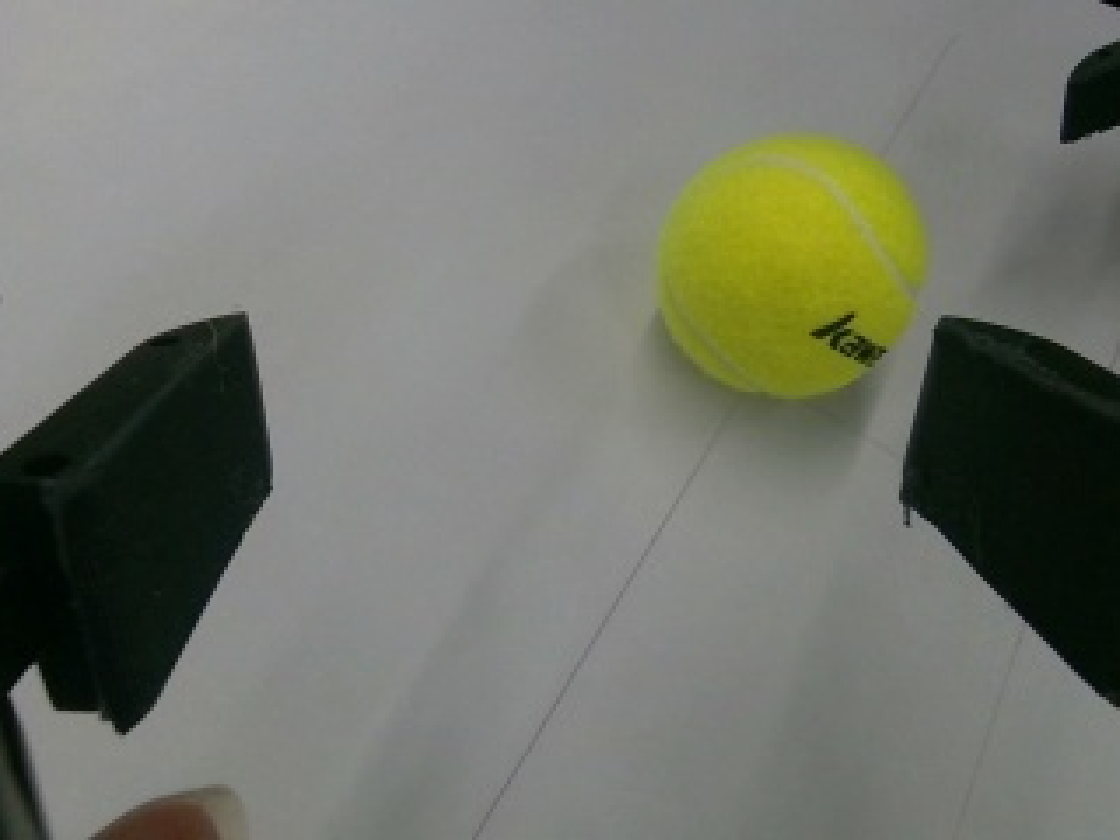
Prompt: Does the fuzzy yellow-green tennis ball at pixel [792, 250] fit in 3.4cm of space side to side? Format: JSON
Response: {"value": false}

